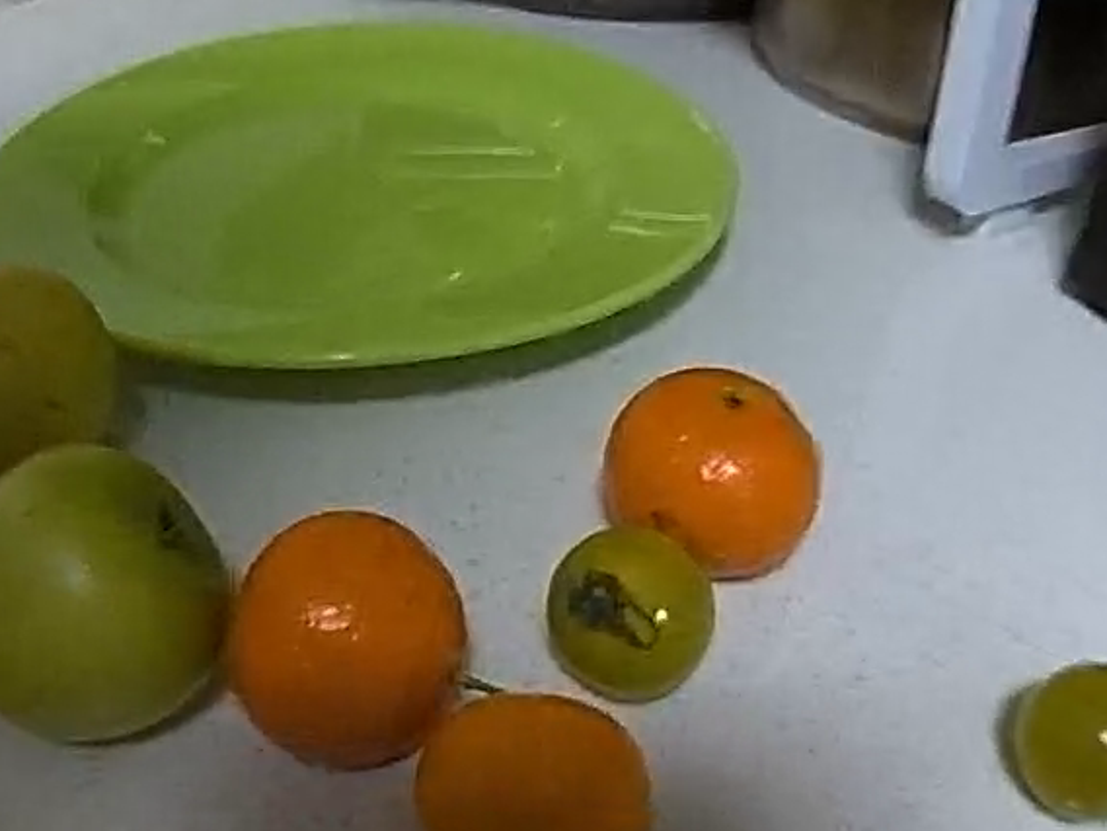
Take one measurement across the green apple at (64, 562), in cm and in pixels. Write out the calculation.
Actual size ~ 5.0 cm
Endpoints: (16, 465), (150, 732)
Size in the image = sqrt((150 - 16)**2 + (732 - 465)**2) = 299 px
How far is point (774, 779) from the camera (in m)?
0.21
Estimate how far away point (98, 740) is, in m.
0.20
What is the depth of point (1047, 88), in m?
0.33
